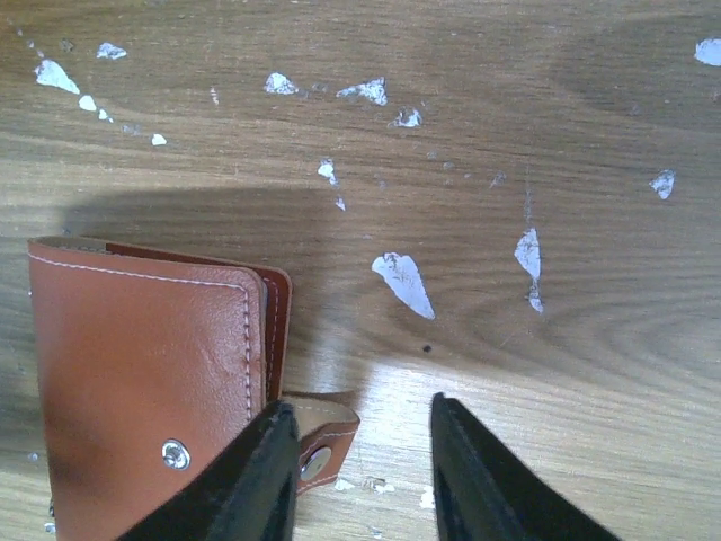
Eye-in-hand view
Compute the depth of the closed card holder @ (x=147, y=383) in camera coordinates. (Unit: cm) 11.2
Compute the depth of the wooden table @ (x=586, y=372) in camera coordinates. (Unit: cm) 12.2
Compute the depth of the surface at (x=460, y=161) in camera coordinates. (Unit: cm) 11.6
Compute the depth of the surface at (x=564, y=41) in camera coordinates. (Unit: cm) 10.7
Compute the depth of the surface at (x=642, y=43) in camera coordinates. (Unit: cm) 10.5
Compute the depth of the surface at (x=356, y=209) in camera coordinates. (Unit: cm) 12.1
I'd like the distance from the camera to the surface at (x=158, y=413). (Unit: cm) 11.4
